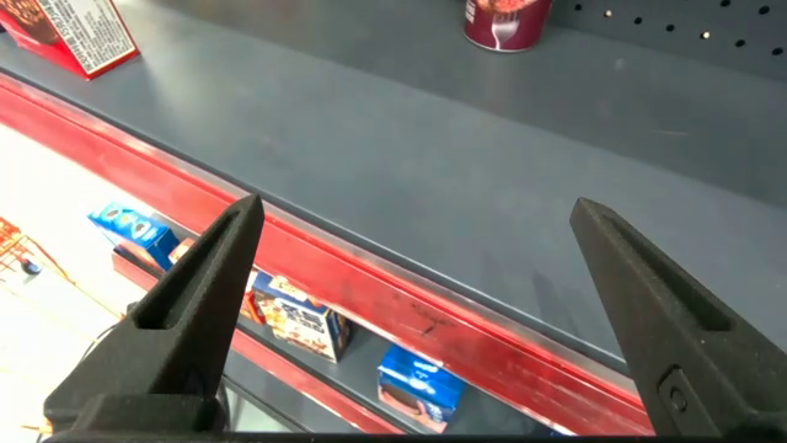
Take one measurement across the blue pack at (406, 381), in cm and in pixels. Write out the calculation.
True span ≈ 9.2 cm
Opposite edges: (379, 366), (455, 409)
Span in pixels = √((455 - 379)² + (409 - 366)²) = 87 px
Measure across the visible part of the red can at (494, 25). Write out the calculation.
True span ≈ 6.3 cm
Opposite edges: (465, 25), (544, 25)
Span in pixels = 544 - 465 = 79 px
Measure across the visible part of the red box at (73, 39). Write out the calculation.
True span ≈ 9.3 cm
Opposite edges: (15, 39), (132, 39)
Span in pixels = 132 - 15 = 117 px
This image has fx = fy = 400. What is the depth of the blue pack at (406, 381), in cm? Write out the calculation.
Depth = focal length × true span / span in pixels = 400 × 9.2 / 87 = 42.3 cm
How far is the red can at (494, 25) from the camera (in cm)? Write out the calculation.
Depth = focal length × true span / span in pixels = 400 × 6.3 / 79 = 31.9 cm
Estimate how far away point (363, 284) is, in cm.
20.7
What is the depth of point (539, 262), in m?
0.195
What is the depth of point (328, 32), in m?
0.336
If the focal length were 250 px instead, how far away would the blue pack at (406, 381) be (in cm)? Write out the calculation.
Depth = focal length × true span / span in pixels = 250 × 9.2 / 87 = 26.4 cm
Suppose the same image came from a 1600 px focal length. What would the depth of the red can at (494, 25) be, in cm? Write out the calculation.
Depth = focal length × true span / span in pixels = 1600 × 6.3 / 79 = 127.6 cm
